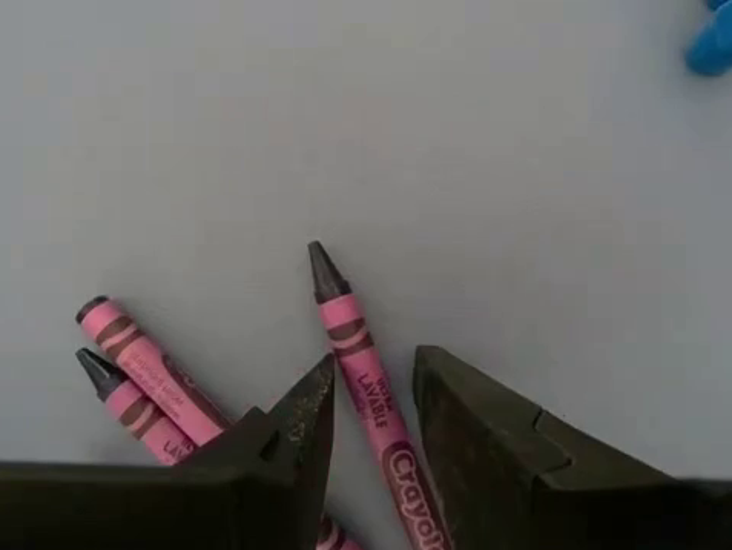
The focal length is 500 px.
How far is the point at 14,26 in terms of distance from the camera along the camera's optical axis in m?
0.109

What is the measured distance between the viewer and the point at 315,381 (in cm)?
8.4

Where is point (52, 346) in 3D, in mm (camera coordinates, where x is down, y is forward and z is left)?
(16, 106, 71)

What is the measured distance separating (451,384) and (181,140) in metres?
0.077

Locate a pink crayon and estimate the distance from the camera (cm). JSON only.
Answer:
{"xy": [361, 381], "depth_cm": 10.0}

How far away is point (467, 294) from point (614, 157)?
41 millimetres

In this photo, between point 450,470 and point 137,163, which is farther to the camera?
point 137,163

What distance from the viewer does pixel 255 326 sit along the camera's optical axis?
10.5cm

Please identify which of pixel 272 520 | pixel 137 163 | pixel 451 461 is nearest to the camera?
pixel 272 520

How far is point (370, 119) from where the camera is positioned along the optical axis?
0.353 feet

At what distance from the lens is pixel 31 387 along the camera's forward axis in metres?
0.106

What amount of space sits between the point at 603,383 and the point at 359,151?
69 mm

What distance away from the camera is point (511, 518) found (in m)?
0.065

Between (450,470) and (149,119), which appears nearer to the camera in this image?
(450,470)

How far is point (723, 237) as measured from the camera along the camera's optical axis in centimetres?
10.6

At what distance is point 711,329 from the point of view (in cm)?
10.5

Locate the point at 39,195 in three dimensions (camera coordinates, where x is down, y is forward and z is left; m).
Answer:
(-0.018, 0.107, 0.075)

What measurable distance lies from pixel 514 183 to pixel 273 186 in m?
0.051
